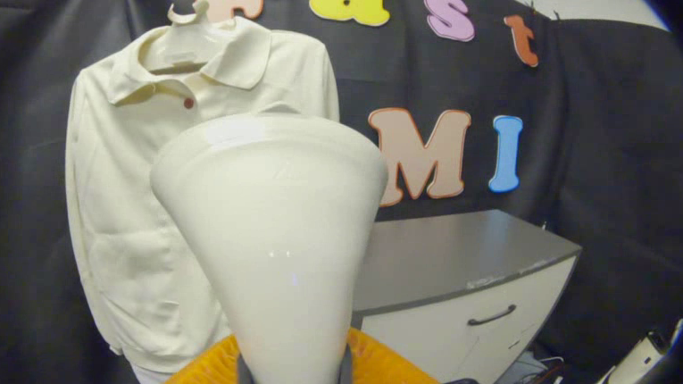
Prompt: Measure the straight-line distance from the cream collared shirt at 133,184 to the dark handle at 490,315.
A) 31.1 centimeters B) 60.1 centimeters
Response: B

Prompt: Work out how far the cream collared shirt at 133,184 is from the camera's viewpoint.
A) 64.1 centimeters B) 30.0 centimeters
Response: B

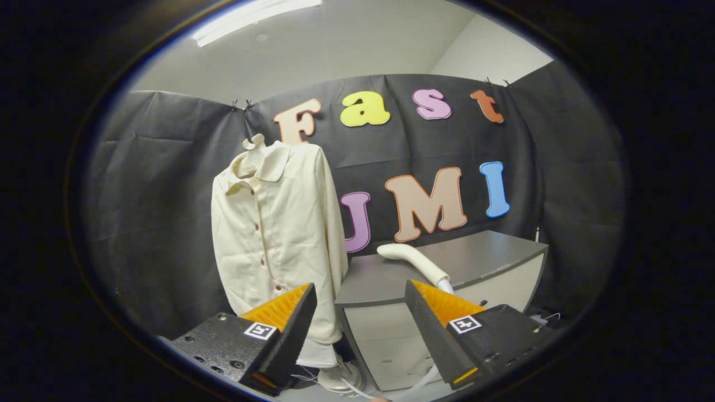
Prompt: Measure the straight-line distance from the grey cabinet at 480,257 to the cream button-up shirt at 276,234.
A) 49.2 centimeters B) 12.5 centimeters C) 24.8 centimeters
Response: A

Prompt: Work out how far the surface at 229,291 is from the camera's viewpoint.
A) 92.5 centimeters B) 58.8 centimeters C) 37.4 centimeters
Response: C

